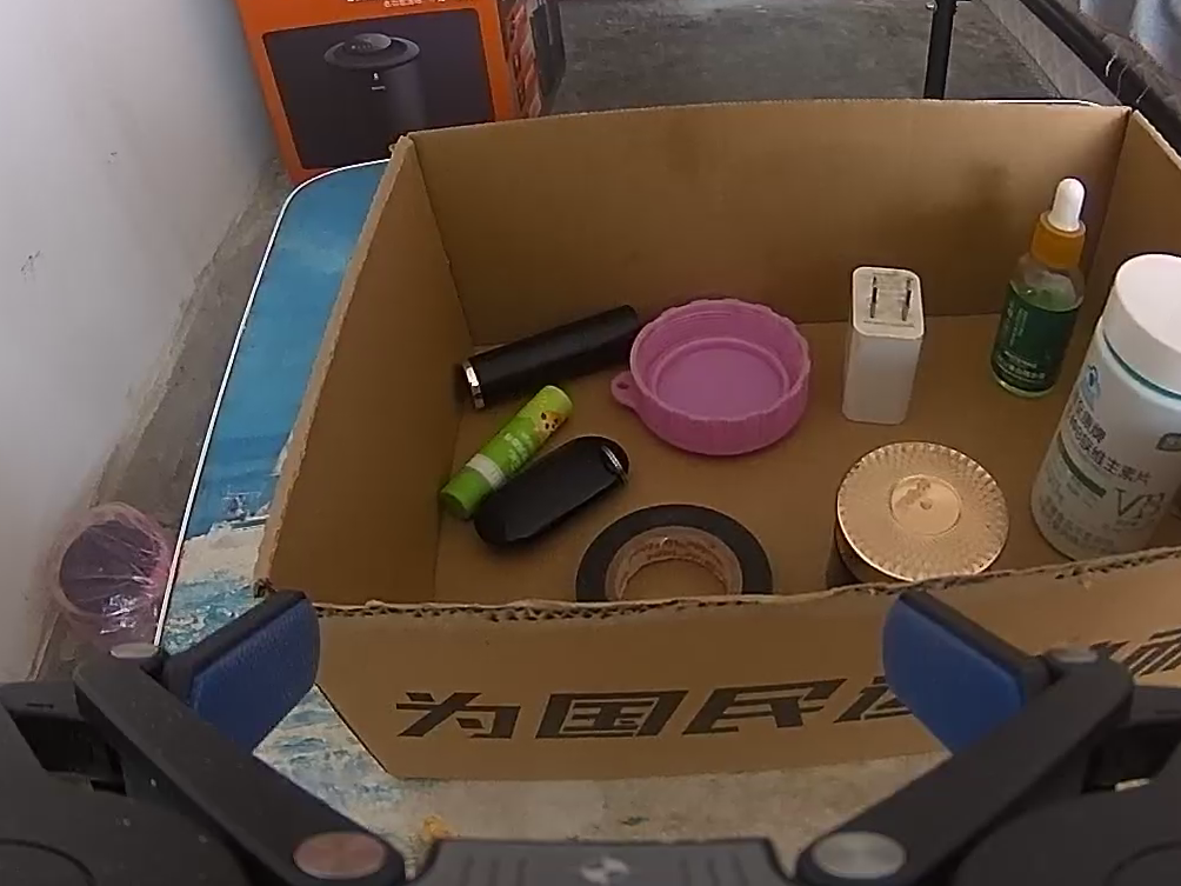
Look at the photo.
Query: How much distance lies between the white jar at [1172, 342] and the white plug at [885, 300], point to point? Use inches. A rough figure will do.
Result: 5
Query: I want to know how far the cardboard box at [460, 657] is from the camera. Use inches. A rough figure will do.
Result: 8
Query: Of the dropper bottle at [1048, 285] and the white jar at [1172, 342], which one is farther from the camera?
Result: dropper bottle
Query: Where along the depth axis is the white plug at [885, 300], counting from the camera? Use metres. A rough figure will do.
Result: 0.34
